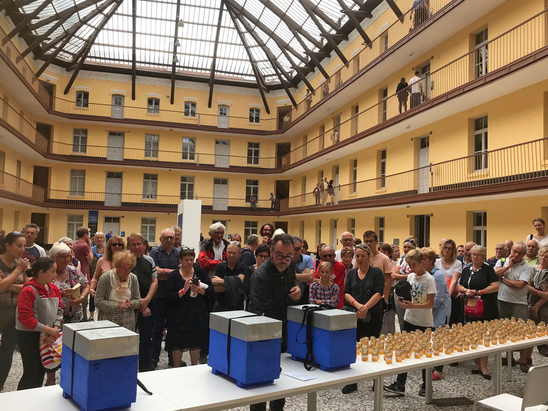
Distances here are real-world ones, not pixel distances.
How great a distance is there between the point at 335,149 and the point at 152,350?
60.8 feet

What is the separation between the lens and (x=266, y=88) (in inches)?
1334

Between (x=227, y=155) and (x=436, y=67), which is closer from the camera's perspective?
(x=436, y=67)

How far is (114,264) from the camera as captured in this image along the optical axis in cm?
534

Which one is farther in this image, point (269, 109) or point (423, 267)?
point (269, 109)

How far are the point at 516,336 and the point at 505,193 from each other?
8674 millimetres

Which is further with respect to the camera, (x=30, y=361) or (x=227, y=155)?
(x=227, y=155)

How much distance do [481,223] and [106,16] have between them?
23.9 m

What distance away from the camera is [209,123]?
32.8 metres

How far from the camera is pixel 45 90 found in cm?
2870

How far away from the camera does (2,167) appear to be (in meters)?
12.0

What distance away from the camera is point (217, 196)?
3278 centimetres

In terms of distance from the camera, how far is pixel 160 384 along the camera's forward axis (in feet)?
11.2

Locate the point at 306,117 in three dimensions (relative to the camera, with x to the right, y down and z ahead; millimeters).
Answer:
(2104, -5730, 27973)

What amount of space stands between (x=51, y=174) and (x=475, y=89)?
2694cm

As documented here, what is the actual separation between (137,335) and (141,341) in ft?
11.3

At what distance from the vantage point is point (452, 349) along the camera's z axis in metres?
4.76

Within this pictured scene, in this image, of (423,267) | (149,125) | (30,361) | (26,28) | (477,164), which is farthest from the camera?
(149,125)

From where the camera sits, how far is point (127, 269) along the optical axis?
539cm

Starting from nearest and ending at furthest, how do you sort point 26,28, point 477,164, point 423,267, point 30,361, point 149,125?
point 30,361
point 423,267
point 477,164
point 26,28
point 149,125

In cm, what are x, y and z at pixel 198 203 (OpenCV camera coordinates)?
(-246, -7, 1401)

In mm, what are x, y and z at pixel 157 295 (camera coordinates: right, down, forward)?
(-1770, 1366, 6552)

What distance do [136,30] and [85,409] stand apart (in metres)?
29.4
